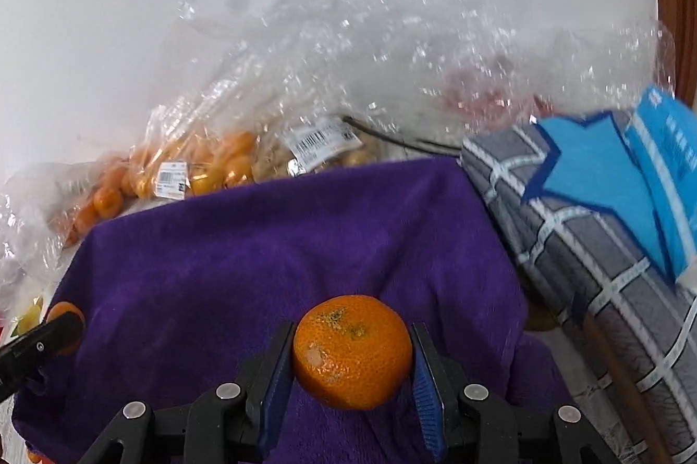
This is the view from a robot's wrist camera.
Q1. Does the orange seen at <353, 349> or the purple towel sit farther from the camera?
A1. the purple towel

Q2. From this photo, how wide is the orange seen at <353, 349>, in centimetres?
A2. 3.9 cm

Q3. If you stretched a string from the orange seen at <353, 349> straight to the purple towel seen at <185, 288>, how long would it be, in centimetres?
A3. 16.4 cm

